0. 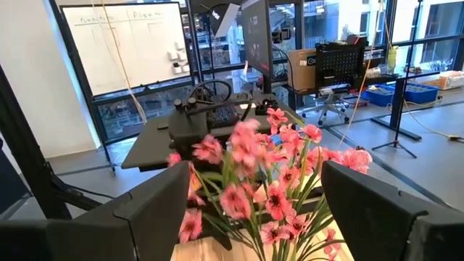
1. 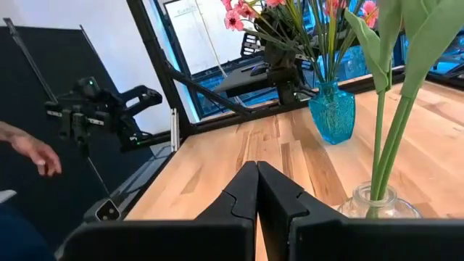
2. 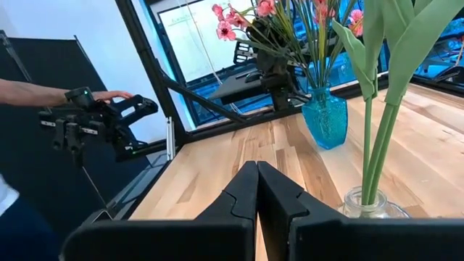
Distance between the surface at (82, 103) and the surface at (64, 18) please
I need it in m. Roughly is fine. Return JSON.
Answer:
{"value_m": 2.6}
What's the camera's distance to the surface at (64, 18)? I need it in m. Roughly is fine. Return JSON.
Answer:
{"value_m": 2.6}
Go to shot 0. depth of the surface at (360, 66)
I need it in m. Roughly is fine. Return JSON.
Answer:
{"value_m": 2.2}
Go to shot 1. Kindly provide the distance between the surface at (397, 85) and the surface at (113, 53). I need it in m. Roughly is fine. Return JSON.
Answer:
{"value_m": 3.0}
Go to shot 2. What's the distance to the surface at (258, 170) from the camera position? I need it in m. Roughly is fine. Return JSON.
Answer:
{"value_m": 0.1}
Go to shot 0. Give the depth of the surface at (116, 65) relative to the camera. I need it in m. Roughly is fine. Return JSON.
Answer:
{"value_m": 2.6}
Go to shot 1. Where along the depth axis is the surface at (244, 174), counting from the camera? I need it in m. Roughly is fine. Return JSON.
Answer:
{"value_m": 0.1}
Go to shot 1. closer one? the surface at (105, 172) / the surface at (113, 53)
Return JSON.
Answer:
{"value": "surface at (105, 172)"}
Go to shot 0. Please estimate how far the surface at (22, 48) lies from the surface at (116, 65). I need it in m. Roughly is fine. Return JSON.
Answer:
{"value_m": 1.1}
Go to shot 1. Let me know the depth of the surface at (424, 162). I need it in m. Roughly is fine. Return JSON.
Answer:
{"value_m": 0.3}
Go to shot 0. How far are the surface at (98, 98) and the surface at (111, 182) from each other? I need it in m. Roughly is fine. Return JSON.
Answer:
{"value_m": 1.0}
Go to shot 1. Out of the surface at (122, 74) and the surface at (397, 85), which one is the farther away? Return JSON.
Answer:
{"value": "surface at (122, 74)"}
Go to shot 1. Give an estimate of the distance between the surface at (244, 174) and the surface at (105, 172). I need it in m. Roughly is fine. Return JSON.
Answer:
{"value_m": 2.7}
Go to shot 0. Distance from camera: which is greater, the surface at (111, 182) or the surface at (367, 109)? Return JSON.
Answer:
{"value": "surface at (367, 109)"}
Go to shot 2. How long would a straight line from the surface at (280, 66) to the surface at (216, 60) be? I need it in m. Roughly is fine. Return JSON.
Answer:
{"value_m": 2.6}
